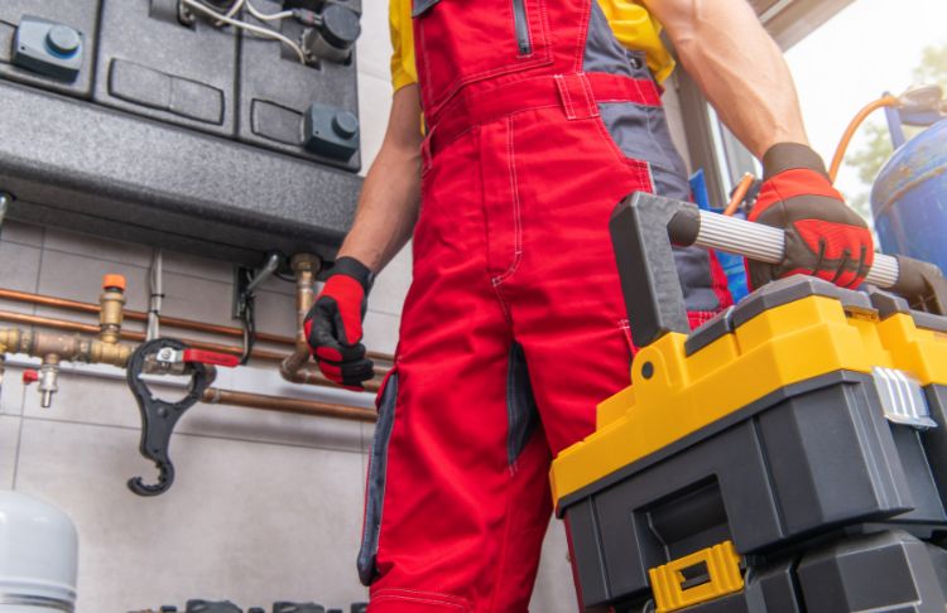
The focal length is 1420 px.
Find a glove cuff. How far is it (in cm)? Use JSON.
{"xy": [791, 159], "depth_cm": 167.9}
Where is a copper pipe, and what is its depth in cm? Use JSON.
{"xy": [287, 405], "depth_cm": 230.5}
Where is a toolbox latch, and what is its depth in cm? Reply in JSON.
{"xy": [902, 397], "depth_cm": 122.2}
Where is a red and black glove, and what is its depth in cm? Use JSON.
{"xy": [810, 221], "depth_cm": 151.3}
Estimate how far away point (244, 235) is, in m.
2.267
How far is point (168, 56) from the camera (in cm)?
227.4
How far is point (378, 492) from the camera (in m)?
1.816
